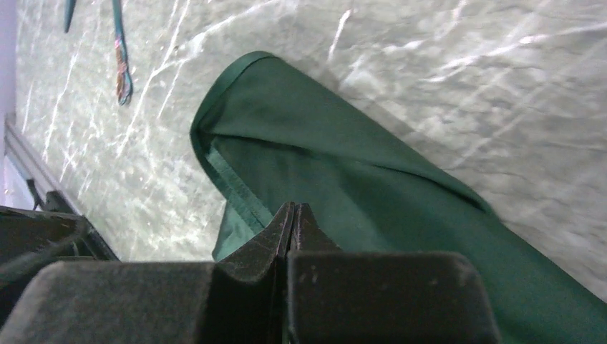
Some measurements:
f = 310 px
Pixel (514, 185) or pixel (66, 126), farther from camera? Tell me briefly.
Pixel (66, 126).
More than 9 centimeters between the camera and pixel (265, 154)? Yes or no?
Yes.
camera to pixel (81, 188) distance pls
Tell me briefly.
Around 38.6 centimeters.
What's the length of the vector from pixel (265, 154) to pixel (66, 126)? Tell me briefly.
About 34.5 centimeters.
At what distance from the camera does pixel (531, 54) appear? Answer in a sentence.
It's roughly 12.4 centimeters from the lens.
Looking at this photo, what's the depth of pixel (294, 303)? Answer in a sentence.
It's 3.1 centimeters away.
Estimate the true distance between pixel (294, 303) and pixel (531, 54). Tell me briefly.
14.4 centimeters
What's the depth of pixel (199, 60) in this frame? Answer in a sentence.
I'd say 23.4 centimeters.
